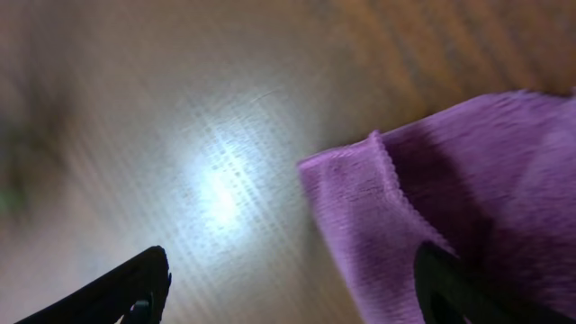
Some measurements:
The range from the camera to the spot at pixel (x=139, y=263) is 8 cm.
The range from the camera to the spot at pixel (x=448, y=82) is 12 cm.
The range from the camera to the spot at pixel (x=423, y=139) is 12 cm.
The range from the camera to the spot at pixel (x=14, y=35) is 21 cm.
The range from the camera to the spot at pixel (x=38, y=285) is 23 cm.
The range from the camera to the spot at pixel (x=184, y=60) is 16 cm.
